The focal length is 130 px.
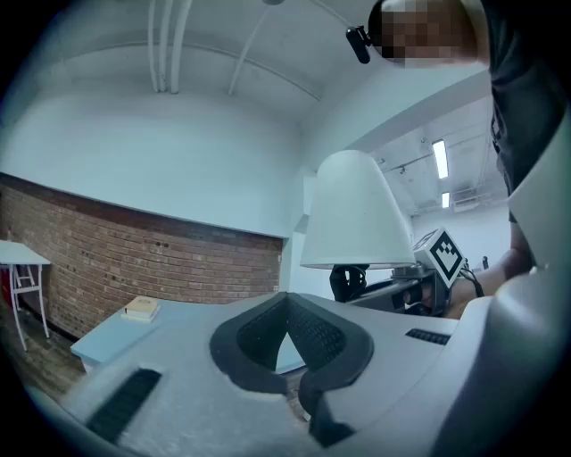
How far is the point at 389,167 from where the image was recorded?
7.279ft

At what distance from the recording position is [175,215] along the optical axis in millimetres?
862

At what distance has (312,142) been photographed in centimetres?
147.6

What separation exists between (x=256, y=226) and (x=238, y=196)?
30.8cm

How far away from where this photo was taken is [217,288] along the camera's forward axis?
1027 millimetres

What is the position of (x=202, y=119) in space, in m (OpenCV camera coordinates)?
(-0.865, -1.129, 1.070)

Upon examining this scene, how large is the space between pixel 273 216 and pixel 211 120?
1245 millimetres

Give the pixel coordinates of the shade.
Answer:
(357, 214)

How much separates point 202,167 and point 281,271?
123.6 centimetres

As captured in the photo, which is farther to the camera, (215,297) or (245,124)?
(245,124)

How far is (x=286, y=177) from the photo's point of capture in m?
1.47

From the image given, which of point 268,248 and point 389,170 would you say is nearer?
point 268,248

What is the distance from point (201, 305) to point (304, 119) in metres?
2.59

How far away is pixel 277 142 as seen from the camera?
1502mm

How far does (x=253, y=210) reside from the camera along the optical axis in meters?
1.20

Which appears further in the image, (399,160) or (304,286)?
(399,160)

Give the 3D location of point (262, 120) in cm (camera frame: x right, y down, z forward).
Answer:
(-28.6, -135.2, 146.7)

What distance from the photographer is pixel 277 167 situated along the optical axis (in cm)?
143.5
